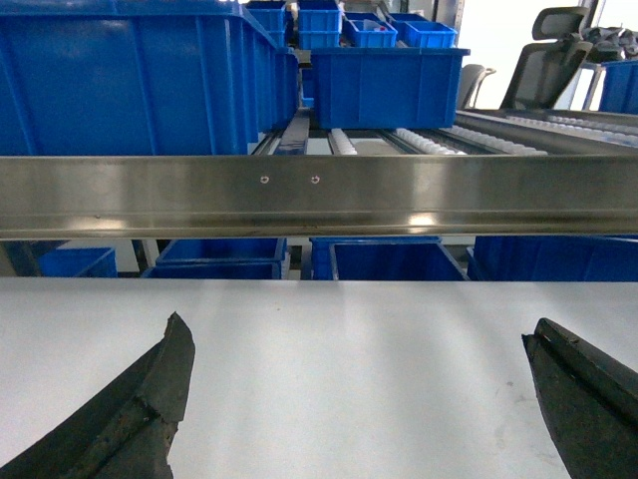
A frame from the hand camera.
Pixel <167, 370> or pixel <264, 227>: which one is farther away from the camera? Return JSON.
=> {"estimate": "pixel <264, 227>"}
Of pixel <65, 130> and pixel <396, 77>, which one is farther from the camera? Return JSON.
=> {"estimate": "pixel <396, 77>"}
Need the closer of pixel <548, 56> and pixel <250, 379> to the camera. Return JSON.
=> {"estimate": "pixel <250, 379>"}
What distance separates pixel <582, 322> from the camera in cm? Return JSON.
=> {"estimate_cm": 49.6}
